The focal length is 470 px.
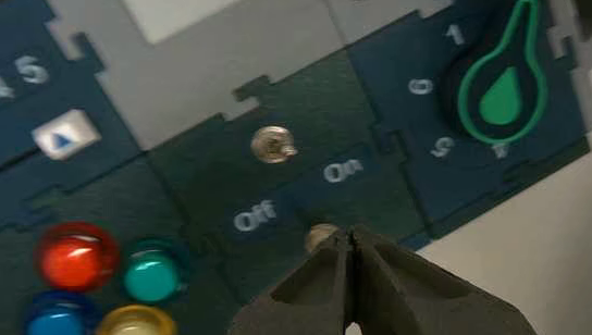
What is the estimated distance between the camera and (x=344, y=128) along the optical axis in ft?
0.710

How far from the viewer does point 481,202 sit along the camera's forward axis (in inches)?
9.32

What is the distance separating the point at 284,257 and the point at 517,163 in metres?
0.127

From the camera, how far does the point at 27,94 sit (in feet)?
0.638

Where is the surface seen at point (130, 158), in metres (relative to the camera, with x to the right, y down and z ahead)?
(-0.071, -0.004, 0.206)

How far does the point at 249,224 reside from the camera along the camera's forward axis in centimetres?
22.1

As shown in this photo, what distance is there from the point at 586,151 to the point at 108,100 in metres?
0.234

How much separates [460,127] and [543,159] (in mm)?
61

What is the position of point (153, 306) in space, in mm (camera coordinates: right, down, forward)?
(-66, 65, 224)

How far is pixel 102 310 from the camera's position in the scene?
0.726ft

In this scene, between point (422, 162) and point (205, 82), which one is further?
point (422, 162)

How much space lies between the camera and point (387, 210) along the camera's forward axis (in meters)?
0.230

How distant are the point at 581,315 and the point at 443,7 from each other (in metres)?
0.300

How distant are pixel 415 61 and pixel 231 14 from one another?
8.4 centimetres

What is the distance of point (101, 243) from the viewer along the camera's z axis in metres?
0.211

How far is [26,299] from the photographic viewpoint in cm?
21.5

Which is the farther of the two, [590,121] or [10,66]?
[590,121]

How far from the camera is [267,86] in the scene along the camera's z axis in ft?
0.679

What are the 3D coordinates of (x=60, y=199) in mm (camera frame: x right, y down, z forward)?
(-101, 14, 206)

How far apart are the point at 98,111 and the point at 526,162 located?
0.669 feet
